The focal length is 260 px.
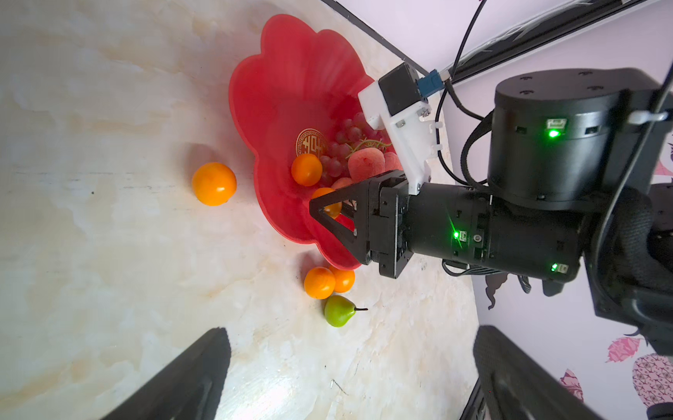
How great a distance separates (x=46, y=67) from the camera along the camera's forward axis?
0.165 meters

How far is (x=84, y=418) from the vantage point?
0.165 meters

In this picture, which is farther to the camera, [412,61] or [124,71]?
[412,61]

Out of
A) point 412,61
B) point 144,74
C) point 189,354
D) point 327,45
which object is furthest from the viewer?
point 412,61

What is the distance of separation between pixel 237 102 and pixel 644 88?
0.236 m

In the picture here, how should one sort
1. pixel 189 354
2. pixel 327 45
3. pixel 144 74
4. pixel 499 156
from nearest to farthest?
pixel 189 354
pixel 499 156
pixel 144 74
pixel 327 45

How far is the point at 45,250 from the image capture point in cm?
15.9

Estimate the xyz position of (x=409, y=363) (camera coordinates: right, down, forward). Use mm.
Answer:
(118, 226, 419)

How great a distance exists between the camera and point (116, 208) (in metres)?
0.183

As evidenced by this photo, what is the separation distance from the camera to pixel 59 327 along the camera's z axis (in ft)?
0.526

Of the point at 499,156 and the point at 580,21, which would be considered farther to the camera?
the point at 580,21

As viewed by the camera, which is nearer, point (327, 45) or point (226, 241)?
point (226, 241)

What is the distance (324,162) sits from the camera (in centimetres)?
30.5

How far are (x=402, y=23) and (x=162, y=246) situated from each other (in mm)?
561

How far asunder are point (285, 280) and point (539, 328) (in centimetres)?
72.1

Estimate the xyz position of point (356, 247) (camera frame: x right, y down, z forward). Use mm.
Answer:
(17, 29, 216)

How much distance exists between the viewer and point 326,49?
29.3cm

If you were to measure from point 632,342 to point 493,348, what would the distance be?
0.780m

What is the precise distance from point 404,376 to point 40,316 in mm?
407

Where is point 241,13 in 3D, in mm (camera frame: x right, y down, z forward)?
(-99, -193, 268)

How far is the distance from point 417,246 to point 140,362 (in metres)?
0.205

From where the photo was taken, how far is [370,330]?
0.358m

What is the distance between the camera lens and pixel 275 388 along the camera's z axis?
0.822 ft
